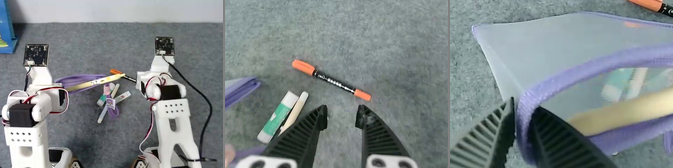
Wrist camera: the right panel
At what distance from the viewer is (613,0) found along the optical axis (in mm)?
325

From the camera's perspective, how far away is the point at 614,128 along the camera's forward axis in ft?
0.47

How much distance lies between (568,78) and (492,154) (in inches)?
1.75

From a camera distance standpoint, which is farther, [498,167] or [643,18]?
[643,18]

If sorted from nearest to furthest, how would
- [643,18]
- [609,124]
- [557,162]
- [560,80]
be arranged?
[557,162] → [560,80] → [609,124] → [643,18]

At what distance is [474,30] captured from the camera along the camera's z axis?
295mm

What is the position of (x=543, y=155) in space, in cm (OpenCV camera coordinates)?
(-0.6, 2.4, 9.6)

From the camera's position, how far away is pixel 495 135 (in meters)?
0.10

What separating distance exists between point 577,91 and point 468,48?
130 millimetres

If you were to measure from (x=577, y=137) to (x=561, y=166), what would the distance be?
1.6 centimetres

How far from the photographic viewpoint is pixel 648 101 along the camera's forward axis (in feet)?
0.47

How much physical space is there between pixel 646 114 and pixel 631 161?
0.17m

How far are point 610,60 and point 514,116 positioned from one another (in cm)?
5.1

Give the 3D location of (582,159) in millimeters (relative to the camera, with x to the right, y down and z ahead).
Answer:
(7, 25, 92)

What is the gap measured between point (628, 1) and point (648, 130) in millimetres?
212

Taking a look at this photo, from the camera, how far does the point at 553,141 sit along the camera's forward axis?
0.10 metres

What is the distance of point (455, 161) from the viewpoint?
0.09m

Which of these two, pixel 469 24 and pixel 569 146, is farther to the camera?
pixel 469 24

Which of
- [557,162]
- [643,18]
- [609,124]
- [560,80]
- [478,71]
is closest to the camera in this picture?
[557,162]

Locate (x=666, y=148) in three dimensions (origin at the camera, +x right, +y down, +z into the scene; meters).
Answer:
(0.109, 0.067, 0.304)

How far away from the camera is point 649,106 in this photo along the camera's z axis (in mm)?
141

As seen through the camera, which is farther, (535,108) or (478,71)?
(478,71)

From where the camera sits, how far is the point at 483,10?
305 millimetres
